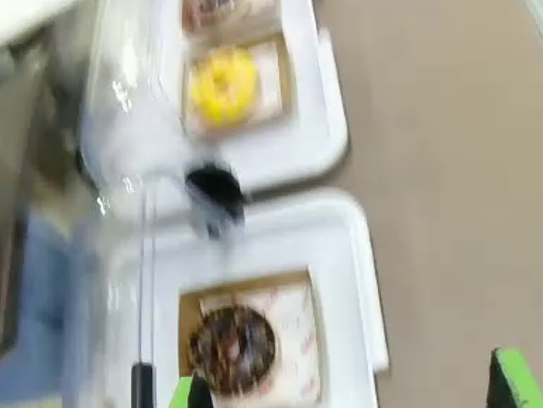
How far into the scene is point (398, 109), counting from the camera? The camera is 56.0 centimeters from point (398, 109).
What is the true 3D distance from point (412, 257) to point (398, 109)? Straight line: 17.6 centimeters.
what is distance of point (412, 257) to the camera 48.7 centimeters or so.
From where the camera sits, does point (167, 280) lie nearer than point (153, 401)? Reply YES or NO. NO
